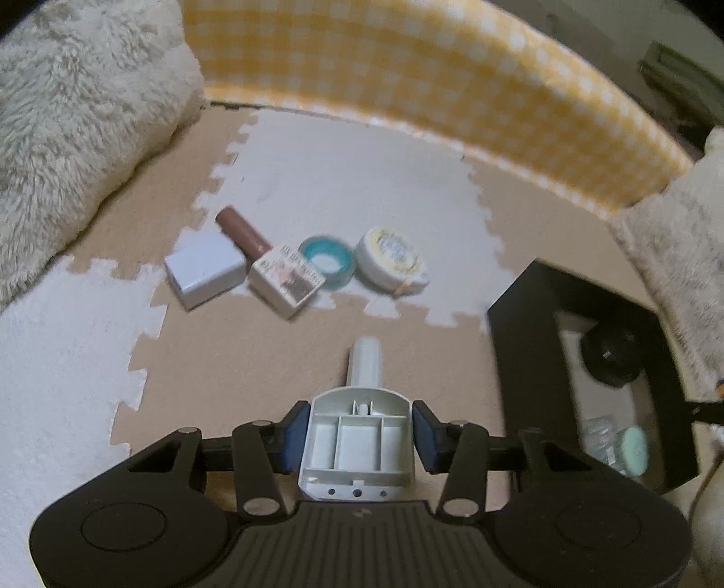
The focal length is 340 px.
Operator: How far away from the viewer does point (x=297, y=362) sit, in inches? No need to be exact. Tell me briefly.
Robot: 8 inches, roughly.
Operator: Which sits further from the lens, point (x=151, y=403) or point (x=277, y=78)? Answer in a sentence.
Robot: Point (x=277, y=78) sits farther back.
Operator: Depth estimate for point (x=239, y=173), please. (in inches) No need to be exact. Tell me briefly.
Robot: 11 inches from the camera.
